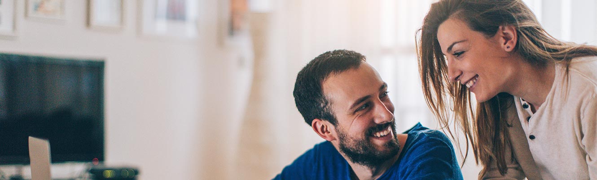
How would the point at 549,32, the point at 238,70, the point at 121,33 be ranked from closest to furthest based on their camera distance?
the point at 549,32 → the point at 121,33 → the point at 238,70

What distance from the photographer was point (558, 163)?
1493 mm

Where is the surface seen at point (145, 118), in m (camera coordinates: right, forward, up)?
(-1.13, 3.67, -0.21)

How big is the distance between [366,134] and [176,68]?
2.66 meters

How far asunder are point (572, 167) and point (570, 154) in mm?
43

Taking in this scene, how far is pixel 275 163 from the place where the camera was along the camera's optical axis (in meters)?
3.92

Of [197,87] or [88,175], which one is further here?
[197,87]

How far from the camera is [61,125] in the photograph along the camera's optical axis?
3.07m

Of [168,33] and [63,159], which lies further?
[168,33]

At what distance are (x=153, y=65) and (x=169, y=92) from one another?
0.25 meters

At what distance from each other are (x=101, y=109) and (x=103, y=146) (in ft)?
0.78

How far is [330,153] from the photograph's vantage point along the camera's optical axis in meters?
1.81

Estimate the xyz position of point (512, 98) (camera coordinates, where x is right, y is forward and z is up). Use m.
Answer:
(0.71, 1.66, -0.03)

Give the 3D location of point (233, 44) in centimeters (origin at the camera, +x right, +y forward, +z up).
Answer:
(-56, 428, 39)

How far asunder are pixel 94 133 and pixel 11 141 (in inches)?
19.3

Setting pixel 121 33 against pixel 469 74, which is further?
pixel 121 33

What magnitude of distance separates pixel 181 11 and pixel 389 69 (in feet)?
5.51

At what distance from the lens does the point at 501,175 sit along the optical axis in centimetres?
166

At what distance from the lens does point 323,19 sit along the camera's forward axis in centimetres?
382

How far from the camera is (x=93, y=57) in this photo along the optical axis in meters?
3.30

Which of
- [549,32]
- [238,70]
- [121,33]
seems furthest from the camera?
[238,70]

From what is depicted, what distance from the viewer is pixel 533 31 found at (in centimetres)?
146

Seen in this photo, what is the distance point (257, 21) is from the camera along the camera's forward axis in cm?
394
